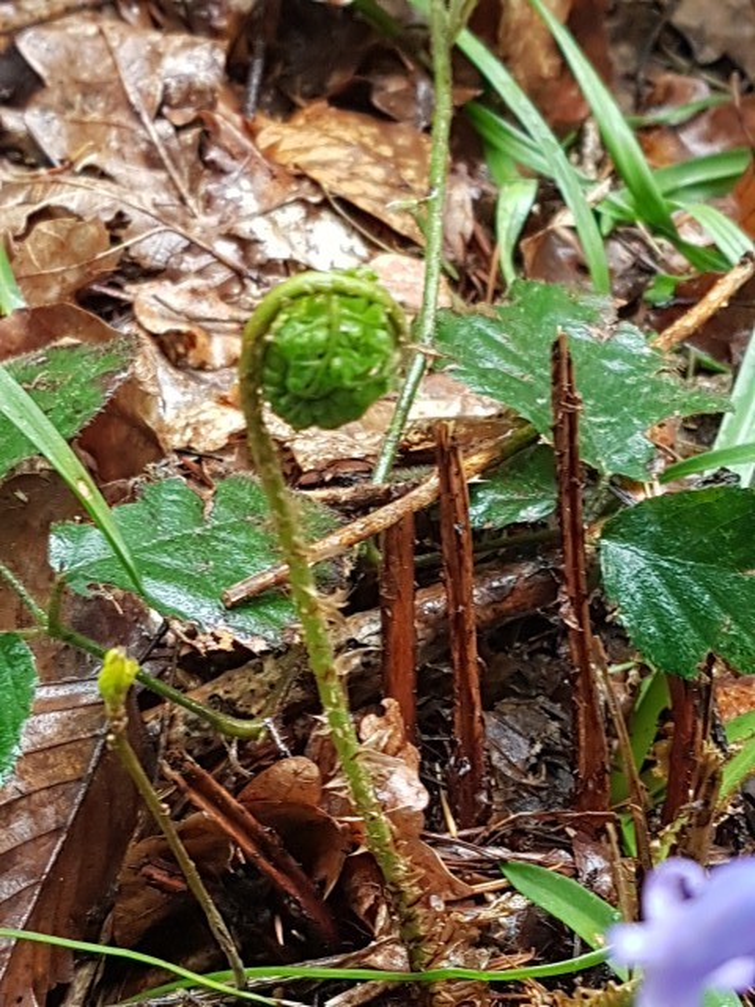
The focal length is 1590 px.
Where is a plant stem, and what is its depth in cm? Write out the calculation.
Location: (321, 641)
Edges: (250, 320), (416, 966)
Apparent size = √((416 - 250)² + (966 - 320)²) = 667 px
Real size ≈ 11.6 cm
Distance = focal length · real size / apparent size = 1590 · 11.6 / 667 = 27.7 cm
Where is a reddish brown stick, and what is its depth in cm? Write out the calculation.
Location: (576, 592)
Edges: (562, 332), (595, 809)
Apparent size = √((595 - 562)² + (809 - 332)²) = 478 px
Real size ≈ 10.0 cm
Distance = focal length · real size / apparent size = 1590 · 10.0 / 478 = 33.3 cm
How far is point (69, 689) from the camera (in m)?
0.358
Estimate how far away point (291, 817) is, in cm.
33.5
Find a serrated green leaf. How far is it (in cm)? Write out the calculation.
Location: (596, 370)
Edges: (442, 313), (719, 411)
Apparent size = √((719 - 442)² + (411 - 313)²) = 294 px
Real size ≈ 6.9 cm
Distance = focal length · real size / apparent size = 1590 · 6.9 / 294 = 37.3 cm
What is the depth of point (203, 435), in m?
0.454
